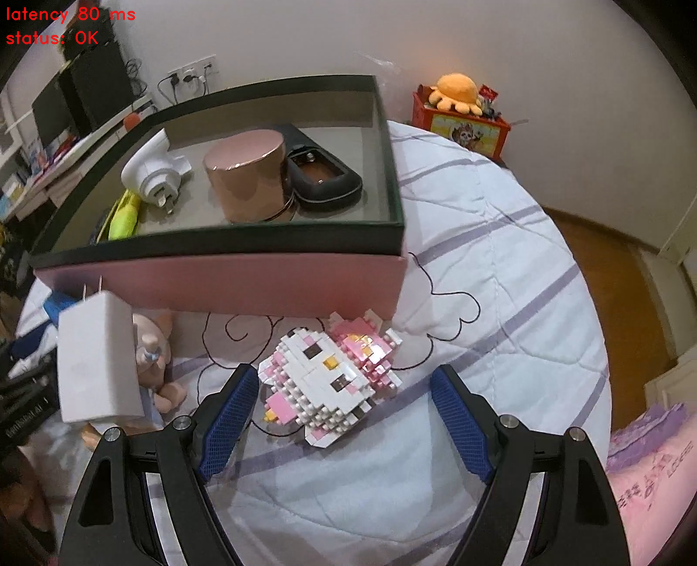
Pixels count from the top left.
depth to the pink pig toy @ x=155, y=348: 9cm
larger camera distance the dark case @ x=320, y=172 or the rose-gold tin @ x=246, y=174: the dark case
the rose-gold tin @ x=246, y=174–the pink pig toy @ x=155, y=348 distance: 9cm
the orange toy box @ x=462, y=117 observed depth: 67cm
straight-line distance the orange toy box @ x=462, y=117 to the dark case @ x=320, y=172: 81cm
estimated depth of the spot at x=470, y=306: 13cm
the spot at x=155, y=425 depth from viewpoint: 9cm
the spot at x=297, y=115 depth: 23cm
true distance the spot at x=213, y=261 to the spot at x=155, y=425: 8cm
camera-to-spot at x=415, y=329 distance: 13cm
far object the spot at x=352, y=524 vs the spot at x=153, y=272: the spot at x=153, y=272
